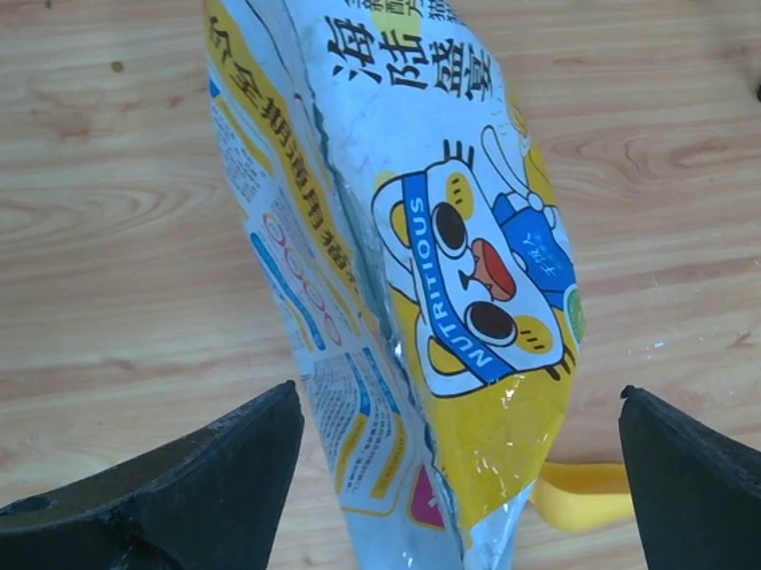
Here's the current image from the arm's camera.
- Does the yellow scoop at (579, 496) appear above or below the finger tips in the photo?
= below
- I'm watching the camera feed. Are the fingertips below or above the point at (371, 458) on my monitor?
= above
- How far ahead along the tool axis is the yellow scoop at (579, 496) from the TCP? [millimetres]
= 86
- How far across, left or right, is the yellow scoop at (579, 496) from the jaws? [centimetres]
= 8.2 right
